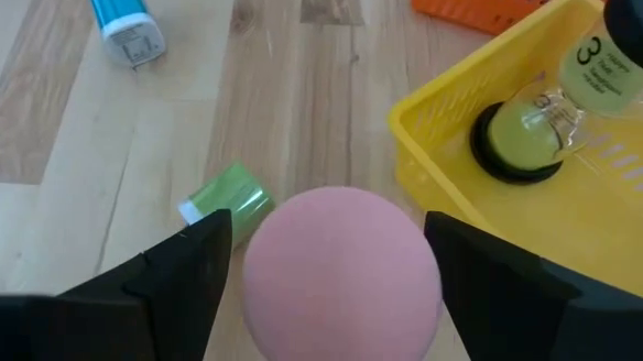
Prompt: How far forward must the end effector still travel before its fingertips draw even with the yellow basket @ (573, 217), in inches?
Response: 2.4 inches

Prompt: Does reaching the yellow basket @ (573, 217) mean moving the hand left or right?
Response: right

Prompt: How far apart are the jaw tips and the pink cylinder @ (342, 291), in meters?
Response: 0.036 meters

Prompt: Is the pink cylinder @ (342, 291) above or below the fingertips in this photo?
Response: below

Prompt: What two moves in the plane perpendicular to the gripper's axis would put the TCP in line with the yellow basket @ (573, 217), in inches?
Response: 5.0 inches right, 1.2 inches down

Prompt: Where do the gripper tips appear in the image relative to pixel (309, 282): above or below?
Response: above

